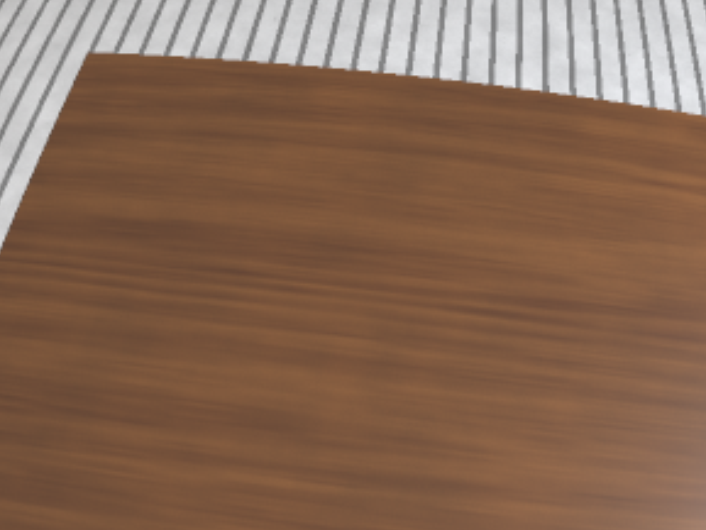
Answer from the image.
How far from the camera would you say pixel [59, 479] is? Maybe 358 millimetres.
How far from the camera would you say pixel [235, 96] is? Maybe 488 millimetres.
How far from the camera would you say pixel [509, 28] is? Maybe 1466 millimetres.
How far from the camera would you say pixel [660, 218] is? Maybe 443 millimetres.
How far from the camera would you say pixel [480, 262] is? Maybe 425 millimetres.
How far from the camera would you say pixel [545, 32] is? Maybe 1462 millimetres.
